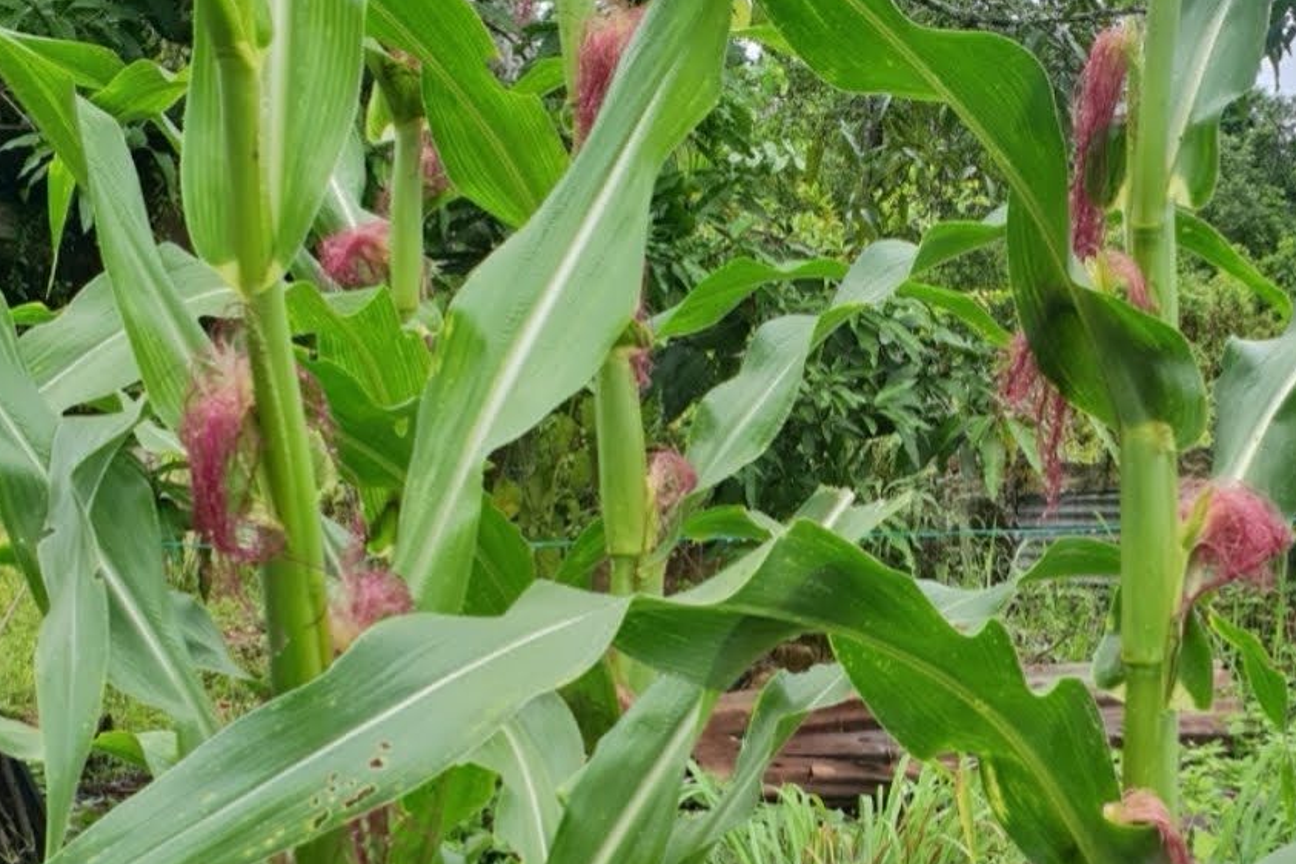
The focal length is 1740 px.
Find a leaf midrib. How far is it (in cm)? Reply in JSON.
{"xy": [297, 769], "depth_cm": 98.7}
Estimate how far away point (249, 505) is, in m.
1.062
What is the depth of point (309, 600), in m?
1.077
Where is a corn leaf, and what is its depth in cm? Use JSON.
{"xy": [291, 770], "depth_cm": 98.6}
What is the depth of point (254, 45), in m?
1.036
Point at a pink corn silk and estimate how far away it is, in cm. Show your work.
Location: (1096, 131)
Opposite edges: (1080, 255), (1115, 25)
Apparent size = √((1115 - 1080)² + (255 - 25)²) = 233 px
Real size ≈ 16.0 cm
Depth = focal length × real size / apparent size = 1740 × 16.0 / 233 = 119.5 cm
